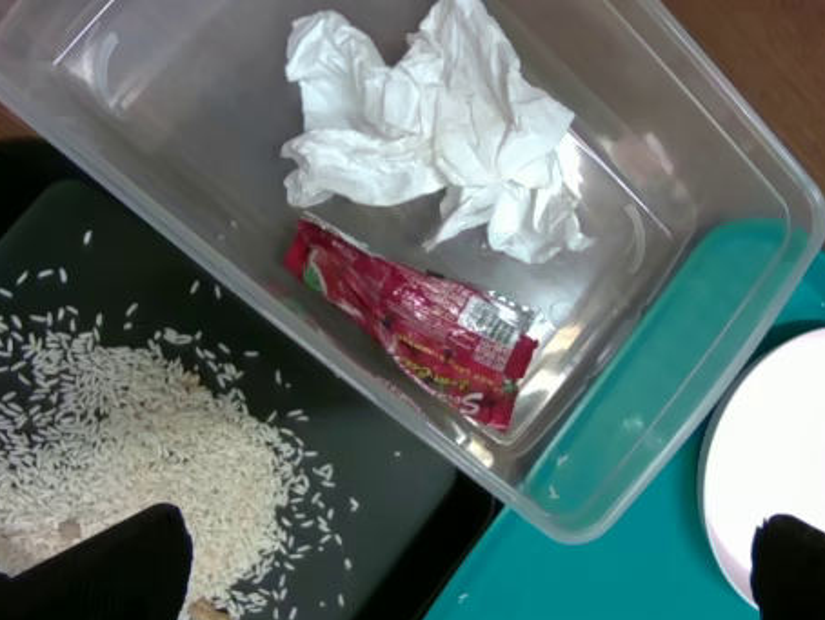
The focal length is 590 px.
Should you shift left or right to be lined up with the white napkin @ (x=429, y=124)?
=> left
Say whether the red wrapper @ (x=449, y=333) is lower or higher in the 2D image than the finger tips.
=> higher
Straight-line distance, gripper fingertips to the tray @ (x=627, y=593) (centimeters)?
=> 30.4 cm
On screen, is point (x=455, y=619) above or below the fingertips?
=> below
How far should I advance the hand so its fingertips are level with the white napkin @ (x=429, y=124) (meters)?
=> 0.205 m
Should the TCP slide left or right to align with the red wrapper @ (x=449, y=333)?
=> left
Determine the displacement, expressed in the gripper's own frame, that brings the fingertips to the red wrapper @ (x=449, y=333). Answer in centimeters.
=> 1.3 cm to the left; 6.4 cm down; 20.2 cm forward
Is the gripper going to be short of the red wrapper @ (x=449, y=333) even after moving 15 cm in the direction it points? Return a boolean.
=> true
